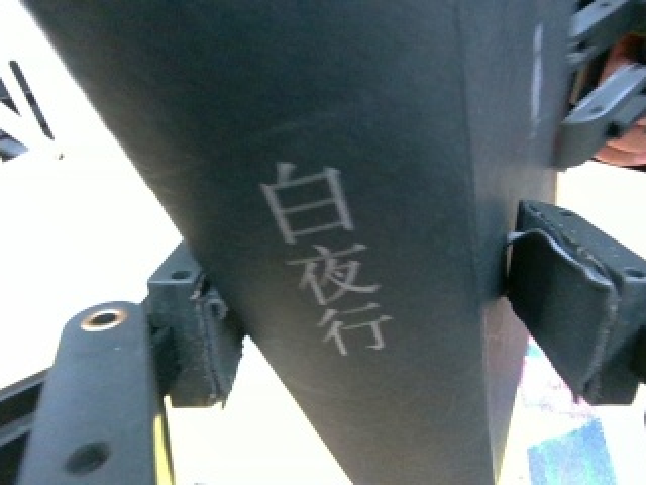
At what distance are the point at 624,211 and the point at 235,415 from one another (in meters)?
0.35

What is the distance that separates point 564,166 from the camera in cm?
15.9

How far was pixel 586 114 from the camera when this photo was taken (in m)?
0.15

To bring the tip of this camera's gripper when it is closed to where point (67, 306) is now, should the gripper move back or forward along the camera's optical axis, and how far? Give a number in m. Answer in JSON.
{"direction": "forward", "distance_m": 0.186}

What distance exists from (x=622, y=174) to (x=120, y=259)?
454mm

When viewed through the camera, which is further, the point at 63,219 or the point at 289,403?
the point at 63,219

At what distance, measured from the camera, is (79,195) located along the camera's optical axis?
39.7 centimetres

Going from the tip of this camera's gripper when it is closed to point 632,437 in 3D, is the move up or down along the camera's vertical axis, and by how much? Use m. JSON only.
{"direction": "down", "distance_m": 0.098}

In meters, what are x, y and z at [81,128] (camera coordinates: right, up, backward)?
(-0.185, 0.088, -0.349)

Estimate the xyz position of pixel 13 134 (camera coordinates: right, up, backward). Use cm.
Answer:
(-22.8, 8.0, -33.9)

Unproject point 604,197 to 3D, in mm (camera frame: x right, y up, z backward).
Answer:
(256, 41, -379)

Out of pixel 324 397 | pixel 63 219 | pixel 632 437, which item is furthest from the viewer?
pixel 63 219

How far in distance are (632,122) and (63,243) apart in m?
0.37

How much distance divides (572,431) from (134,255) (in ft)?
1.00

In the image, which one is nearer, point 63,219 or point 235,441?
point 235,441

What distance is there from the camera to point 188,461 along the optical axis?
215 millimetres

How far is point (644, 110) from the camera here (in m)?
0.15

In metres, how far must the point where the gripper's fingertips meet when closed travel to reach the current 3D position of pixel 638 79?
0.12

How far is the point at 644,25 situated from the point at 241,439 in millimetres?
271

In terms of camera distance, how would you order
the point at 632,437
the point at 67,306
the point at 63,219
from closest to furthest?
the point at 632,437 → the point at 67,306 → the point at 63,219

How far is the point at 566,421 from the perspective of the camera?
8.69 inches

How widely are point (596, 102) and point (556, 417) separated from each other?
0.16 metres

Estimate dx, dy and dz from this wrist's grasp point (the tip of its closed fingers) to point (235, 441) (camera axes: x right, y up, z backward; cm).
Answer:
(-6.2, -9.7, -11.1)

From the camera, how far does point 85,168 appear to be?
0.38 meters

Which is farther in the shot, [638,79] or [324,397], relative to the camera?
[638,79]

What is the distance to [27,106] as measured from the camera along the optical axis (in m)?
0.34

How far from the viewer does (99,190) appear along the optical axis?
395 millimetres
